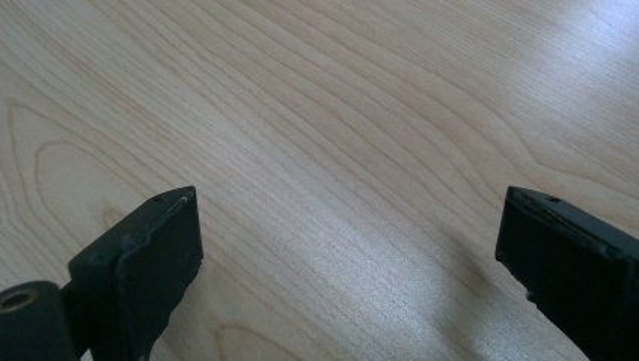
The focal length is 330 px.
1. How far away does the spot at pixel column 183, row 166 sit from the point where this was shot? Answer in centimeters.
12.2
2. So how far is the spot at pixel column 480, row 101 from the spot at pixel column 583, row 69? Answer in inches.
2.3
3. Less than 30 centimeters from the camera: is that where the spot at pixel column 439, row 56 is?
yes
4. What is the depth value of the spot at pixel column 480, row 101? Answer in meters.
0.141
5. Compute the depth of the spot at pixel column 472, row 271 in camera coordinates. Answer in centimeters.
10.6
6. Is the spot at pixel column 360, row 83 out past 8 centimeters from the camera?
yes
